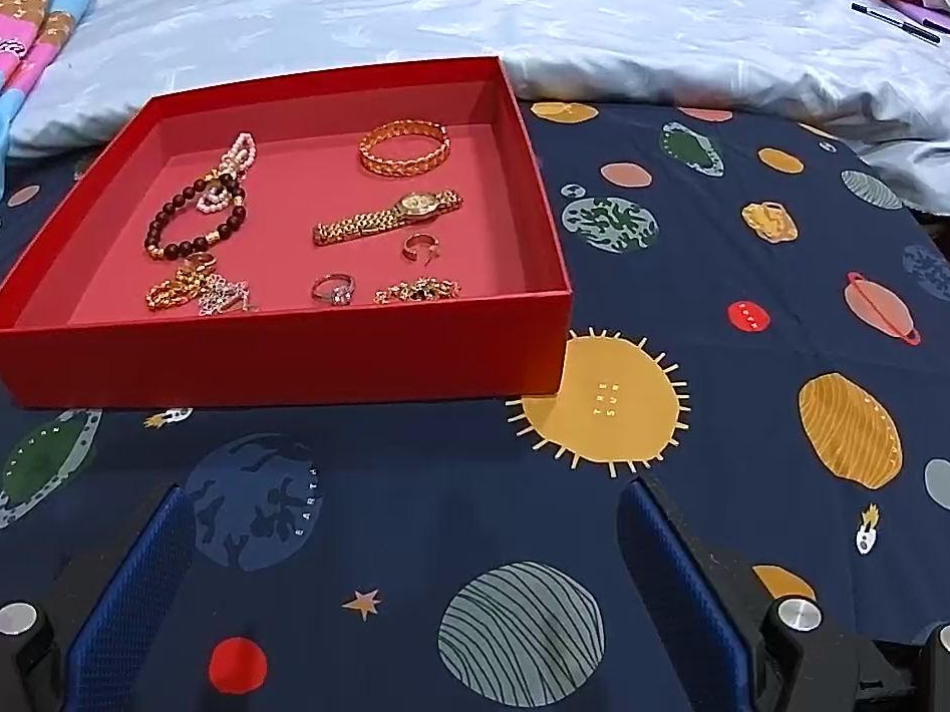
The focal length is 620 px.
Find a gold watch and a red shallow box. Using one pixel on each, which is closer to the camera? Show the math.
Gold watch: pixel (416, 207), depth ≈ 31.9 cm
Red shallow box: pixel (65, 334), depth ≈ 21.2 cm
Comparison: 21.2 < 31.9
Closer: red shallow box
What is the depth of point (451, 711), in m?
0.152
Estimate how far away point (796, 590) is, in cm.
16.0
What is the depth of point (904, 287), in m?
0.255
